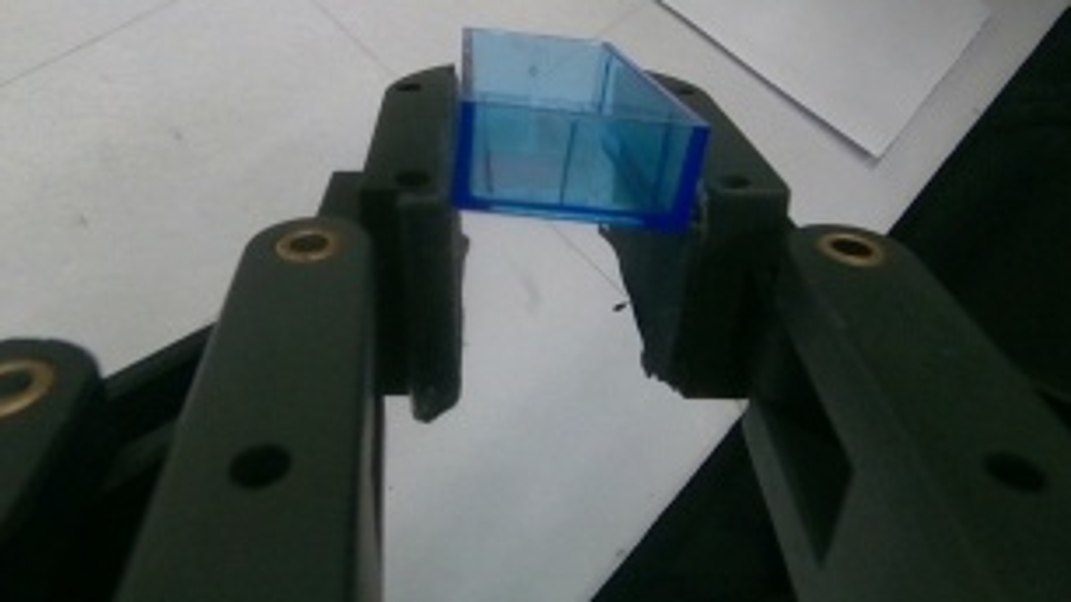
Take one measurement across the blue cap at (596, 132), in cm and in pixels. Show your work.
Physical size ≈ 3.0 cm
Edges: (461, 117), (704, 144)
Apparent size = sqrt((704 - 461)^2 + (144 - 117)^2) = 244 px
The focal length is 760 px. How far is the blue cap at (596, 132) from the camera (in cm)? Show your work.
Depth = focal length * physical size / apparent size = 760 * 3.0 / 244 = 9.3 cm
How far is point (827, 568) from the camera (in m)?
0.068
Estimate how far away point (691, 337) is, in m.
0.094
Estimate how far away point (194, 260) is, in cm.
19.1
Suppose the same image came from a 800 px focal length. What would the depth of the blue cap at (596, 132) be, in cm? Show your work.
Depth = focal length * physical size / apparent size = 800 * 3.0 / 244 = 9.8 cm
